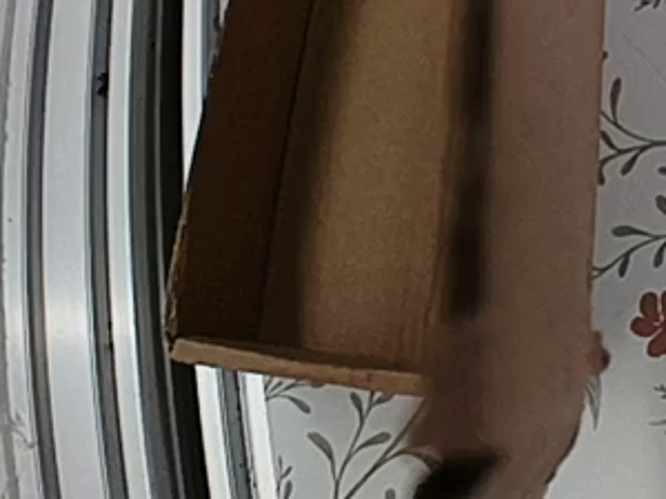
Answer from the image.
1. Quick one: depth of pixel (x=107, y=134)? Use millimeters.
approximately 262 mm
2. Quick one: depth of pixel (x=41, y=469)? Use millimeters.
approximately 253 mm
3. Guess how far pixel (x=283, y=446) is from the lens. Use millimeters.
approximately 228 mm
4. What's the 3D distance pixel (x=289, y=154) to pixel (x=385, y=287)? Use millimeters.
approximately 49 mm
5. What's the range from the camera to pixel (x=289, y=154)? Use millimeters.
approximately 223 mm
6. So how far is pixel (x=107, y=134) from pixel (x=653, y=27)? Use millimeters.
approximately 188 mm
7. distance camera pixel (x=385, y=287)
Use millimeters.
approximately 209 mm
